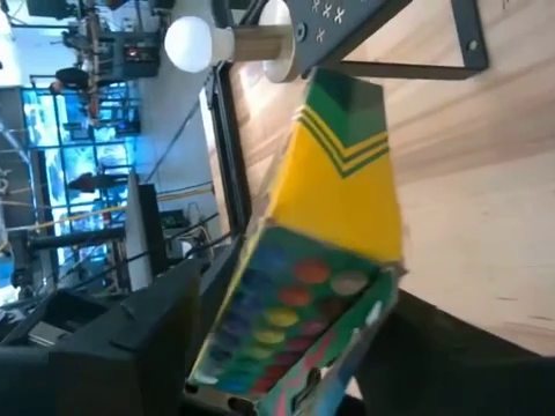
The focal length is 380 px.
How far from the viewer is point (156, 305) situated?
7.3 centimetres

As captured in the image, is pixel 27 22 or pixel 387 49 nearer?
pixel 387 49

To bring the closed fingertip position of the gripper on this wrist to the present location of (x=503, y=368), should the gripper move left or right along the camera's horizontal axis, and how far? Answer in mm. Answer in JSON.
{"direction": "right", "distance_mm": 32}

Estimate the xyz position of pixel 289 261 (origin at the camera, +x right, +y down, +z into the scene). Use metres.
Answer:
(0.002, 0.010, 0.073)

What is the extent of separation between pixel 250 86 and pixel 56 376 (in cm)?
59.1

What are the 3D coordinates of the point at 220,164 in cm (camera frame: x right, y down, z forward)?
(-10.9, -8.2, 70.3)

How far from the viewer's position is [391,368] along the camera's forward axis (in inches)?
3.12

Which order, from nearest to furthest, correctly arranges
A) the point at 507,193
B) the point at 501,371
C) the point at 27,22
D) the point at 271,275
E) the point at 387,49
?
the point at 501,371 < the point at 271,275 < the point at 507,193 < the point at 387,49 < the point at 27,22

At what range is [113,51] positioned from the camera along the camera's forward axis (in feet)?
14.179

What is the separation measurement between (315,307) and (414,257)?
0.282m

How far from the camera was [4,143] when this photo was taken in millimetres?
4179

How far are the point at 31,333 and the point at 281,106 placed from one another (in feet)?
1.379

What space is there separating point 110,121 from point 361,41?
17.285 feet

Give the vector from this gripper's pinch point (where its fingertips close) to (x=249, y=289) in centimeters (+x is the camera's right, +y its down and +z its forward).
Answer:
(-0.5, -0.2, -3.0)

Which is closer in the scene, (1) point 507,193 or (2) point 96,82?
(1) point 507,193

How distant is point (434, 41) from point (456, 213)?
13.1 cm

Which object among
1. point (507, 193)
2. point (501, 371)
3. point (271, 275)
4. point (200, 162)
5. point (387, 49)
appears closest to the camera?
point (501, 371)

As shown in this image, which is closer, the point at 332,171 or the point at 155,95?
the point at 332,171

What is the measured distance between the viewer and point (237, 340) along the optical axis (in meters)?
0.094

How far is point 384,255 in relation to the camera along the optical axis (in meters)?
0.070

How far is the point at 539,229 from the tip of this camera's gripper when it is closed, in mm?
213

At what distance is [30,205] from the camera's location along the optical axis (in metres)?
4.300

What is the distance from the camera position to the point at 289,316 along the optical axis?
8.4 cm

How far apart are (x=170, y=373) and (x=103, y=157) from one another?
5.221m

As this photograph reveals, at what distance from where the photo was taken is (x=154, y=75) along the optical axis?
481.0 centimetres

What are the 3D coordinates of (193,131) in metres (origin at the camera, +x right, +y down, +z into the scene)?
(-0.834, -0.761, 3.660)

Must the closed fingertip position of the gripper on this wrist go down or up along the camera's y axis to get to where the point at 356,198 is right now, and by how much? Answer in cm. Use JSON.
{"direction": "up", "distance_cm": 2.1}
